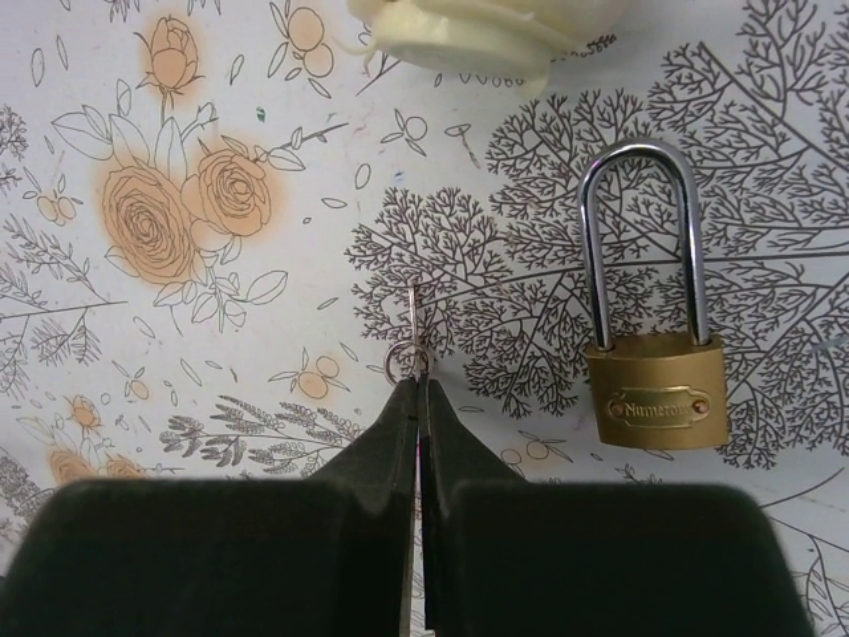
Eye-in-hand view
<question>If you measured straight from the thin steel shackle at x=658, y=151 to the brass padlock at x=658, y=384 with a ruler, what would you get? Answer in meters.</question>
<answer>Just about 0.052m.</answer>
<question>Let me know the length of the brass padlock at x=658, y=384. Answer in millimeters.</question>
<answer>Maybe 72mm.</answer>
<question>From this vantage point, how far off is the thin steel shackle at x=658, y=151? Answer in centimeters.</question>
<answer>Roughly 10.8cm.</answer>
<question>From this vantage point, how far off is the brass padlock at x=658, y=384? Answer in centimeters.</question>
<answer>Its depth is about 12.0cm.</answer>
